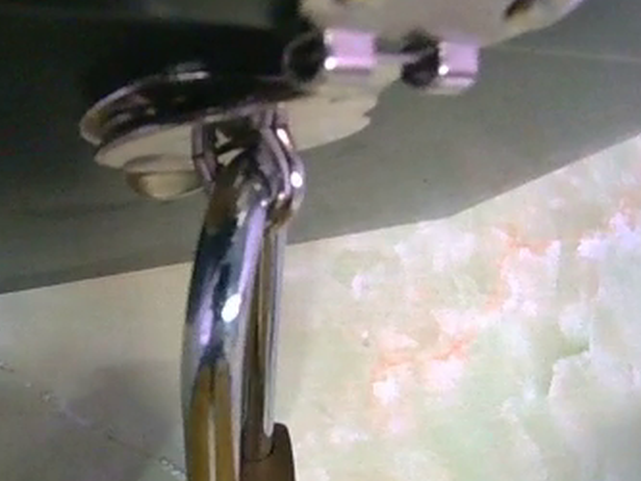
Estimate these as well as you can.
The distance between the lens and the spot at pixel x=49, y=253 is 3.4 inches.
In the real scene, the spot at pixel x=564, y=410 and the spot at pixel x=466, y=460 are separated by 1.6 inches, point to point.
In the comparison between the spot at pixel x=332, y=20 and the spot at pixel x=564, y=410, the closer to the camera is the spot at pixel x=332, y=20.
Looking at the spot at pixel x=37, y=162 and the spot at pixel x=466, y=460, the one further back is the spot at pixel x=466, y=460.
Along the camera's viewing axis, the spot at pixel x=85, y=177 is 2.6 inches out.
The picture puts the spot at pixel x=337, y=224 at a depth of 5.2 inches.
